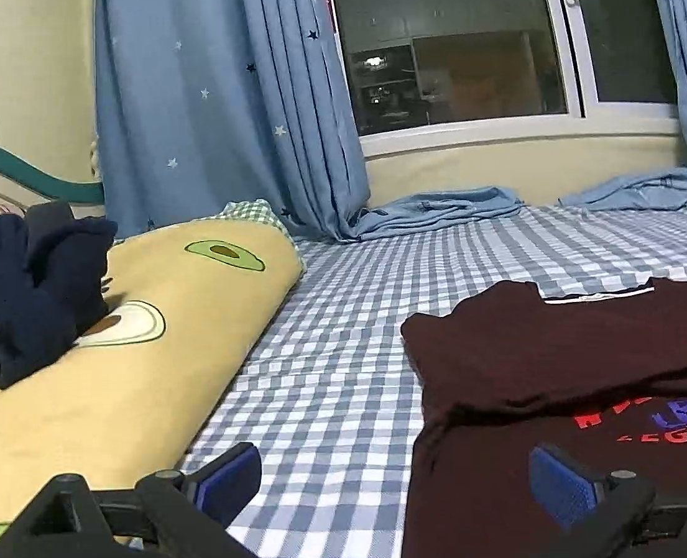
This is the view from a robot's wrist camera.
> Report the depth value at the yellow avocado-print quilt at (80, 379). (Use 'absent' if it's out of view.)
0.347 m
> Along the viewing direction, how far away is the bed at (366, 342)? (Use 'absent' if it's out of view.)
0.567 m
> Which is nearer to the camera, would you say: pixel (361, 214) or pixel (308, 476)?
pixel (308, 476)
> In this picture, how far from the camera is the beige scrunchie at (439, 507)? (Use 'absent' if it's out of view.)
absent
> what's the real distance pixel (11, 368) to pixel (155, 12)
1.474 m
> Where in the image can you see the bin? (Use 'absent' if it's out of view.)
absent
